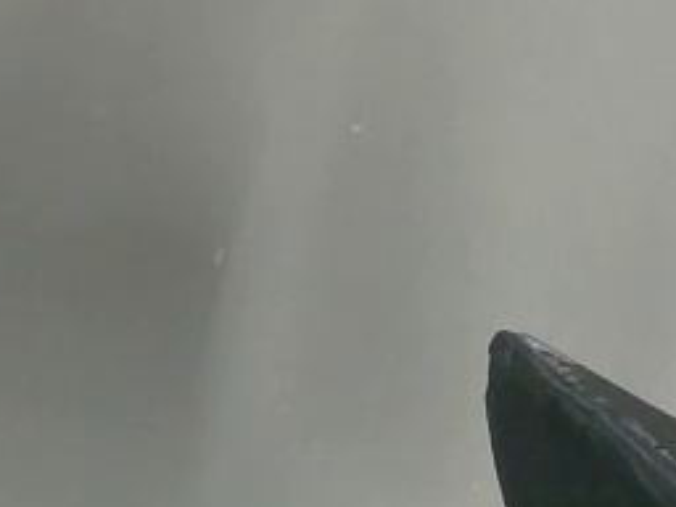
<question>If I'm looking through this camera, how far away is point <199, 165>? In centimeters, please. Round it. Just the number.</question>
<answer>21</answer>
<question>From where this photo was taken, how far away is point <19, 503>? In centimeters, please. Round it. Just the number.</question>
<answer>20</answer>
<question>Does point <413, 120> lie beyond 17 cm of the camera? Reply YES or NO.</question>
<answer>YES</answer>
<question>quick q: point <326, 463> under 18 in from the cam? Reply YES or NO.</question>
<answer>YES</answer>
